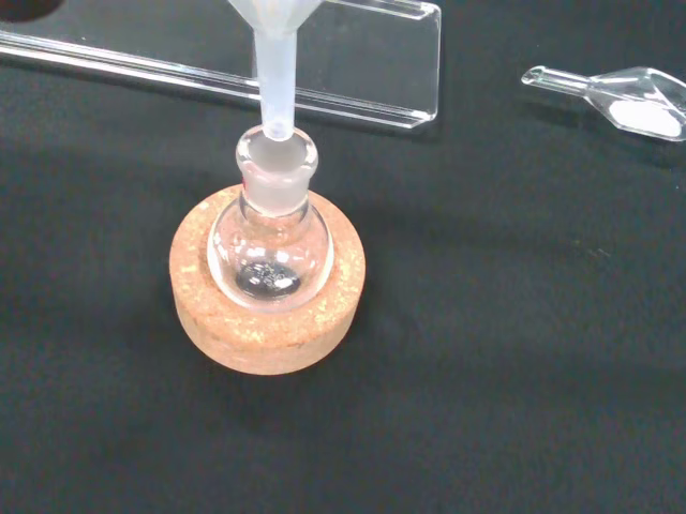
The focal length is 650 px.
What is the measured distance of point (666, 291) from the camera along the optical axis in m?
0.323

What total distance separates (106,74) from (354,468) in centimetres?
23.3

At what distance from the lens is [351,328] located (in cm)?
28.6

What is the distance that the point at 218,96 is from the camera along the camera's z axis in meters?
0.344

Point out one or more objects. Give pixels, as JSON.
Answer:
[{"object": "small clear round-bottom flask", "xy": [270, 240]}]

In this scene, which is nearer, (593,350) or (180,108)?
(593,350)

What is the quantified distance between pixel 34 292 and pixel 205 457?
100 millimetres

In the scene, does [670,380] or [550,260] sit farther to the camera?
[550,260]

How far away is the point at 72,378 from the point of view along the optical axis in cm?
25.6

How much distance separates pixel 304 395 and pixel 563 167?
193 millimetres

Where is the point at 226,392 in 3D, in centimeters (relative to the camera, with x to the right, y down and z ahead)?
(-4.8, 5.4, 26.2)

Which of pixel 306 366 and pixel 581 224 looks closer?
pixel 306 366

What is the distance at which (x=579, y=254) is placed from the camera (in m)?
0.327

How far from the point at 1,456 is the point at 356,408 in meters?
0.132

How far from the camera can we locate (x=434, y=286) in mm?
304

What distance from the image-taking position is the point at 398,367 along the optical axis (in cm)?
27.9

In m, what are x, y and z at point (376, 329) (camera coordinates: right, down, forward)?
(0.014, 0.031, 0.288)

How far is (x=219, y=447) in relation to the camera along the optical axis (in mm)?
251
